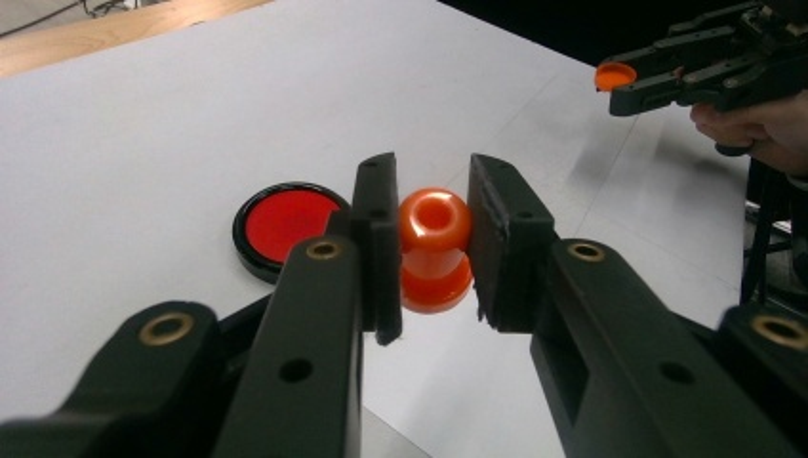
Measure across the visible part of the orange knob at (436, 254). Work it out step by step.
Actual span ~ 3.4 cm
Opposite edges: (436, 187), (436, 312)
Span in pixels = 312 - 187 = 125 px
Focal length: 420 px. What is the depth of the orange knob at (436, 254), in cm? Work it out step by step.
Distance from the camera = focal length * actual span / span in pixels = 420 * 3.4 / 125 = 11.4 cm
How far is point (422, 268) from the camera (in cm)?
10.6
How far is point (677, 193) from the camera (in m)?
0.333
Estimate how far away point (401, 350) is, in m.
0.205
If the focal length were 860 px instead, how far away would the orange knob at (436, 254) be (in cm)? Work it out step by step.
Distance from the camera = focal length * actual span / span in pixels = 860 * 3.4 / 125 = 23.4 cm
